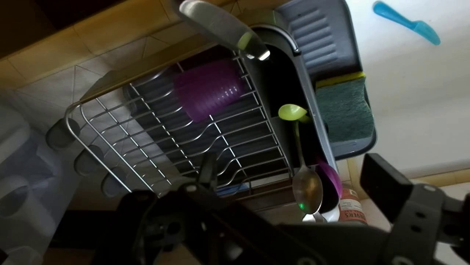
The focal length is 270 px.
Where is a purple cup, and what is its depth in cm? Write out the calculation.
Pixel: (209, 84)
Edges: (180, 102), (238, 73)
Size in the image = √((238 − 180)² + (102 − 73)²) = 65 px
Actual size ≈ 8.8 cm
Depth = focal length × actual size / size in the image = 270 × 8.8 / 65 = 36.6 cm
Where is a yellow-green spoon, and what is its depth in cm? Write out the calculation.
Pixel: (291, 112)
Edges: (278, 110), (306, 114)
Size in the image = √((306 − 278)² + (114 − 110)²) = 28 px
Actual size ≈ 3.5 cm
Depth = focal length × actual size / size in the image = 270 × 3.5 / 28 = 33.8 cm
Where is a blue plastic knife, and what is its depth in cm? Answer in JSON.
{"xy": [418, 26], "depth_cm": 55.7}
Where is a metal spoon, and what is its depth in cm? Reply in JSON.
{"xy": [307, 188], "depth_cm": 37.3}
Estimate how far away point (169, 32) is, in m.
0.427
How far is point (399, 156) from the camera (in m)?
0.638
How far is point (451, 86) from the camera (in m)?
0.633
